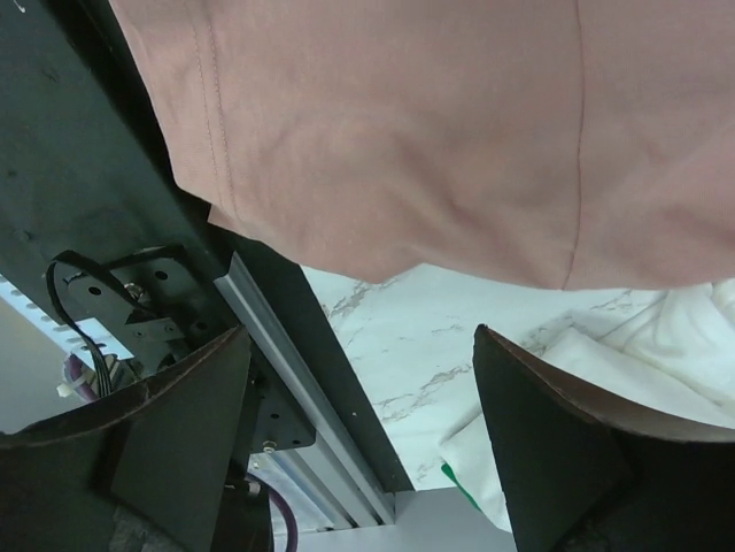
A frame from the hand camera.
Which is closer to where the photo was taken from, point (415, 461) or point (722, 162)?
Answer: The nearer one is point (722, 162).
From where the camera is, is point (129, 467) the more distant one compared to point (311, 236)? (yes/no)
Answer: no
Between point (415, 461) and point (722, 162), what's the distance, in inches?
Answer: The distance is about 12.1 inches.
How far away from the viewer does point (689, 418) sit, in inches?
Answer: Roughly 9.4 inches.
Which is closer: point (309, 179), point (488, 335)?
Answer: Point (488, 335) is closer.
distance point (129, 467) and point (488, 335)
In inches, please.
Answer: Around 3.9 inches, point to point.
